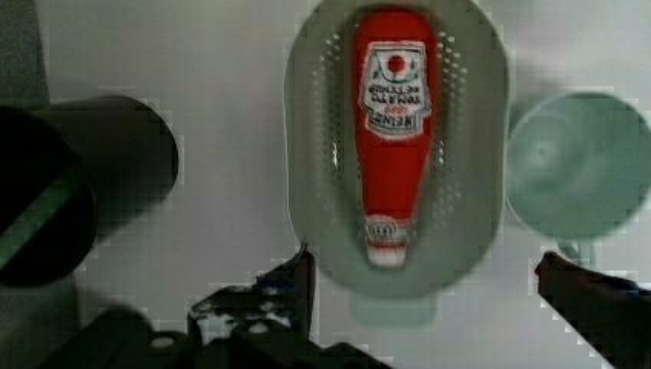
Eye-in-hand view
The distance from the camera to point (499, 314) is 40.8 centimetres.
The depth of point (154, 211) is 40.6 centimetres.
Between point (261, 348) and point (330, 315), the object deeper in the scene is point (330, 315).
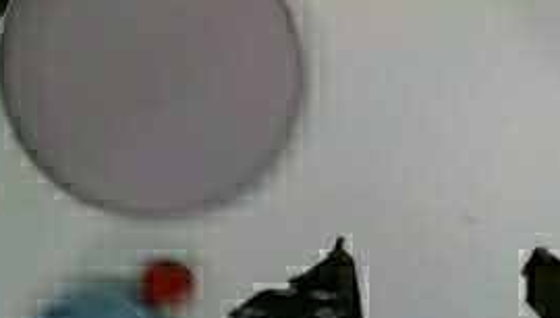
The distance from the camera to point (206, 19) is 51.9 centimetres.
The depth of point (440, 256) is 53.9 centimetres.
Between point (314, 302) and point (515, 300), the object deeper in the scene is point (515, 300).
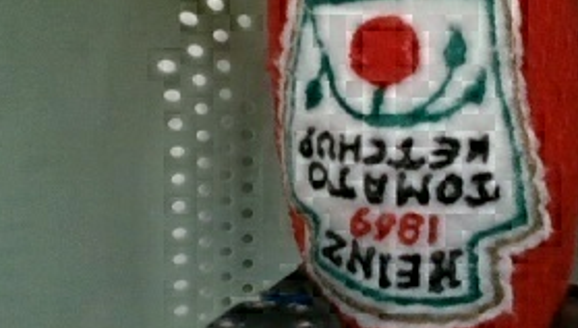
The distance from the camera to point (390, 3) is 11.2 centimetres.
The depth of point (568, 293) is 14.6 centimetres.
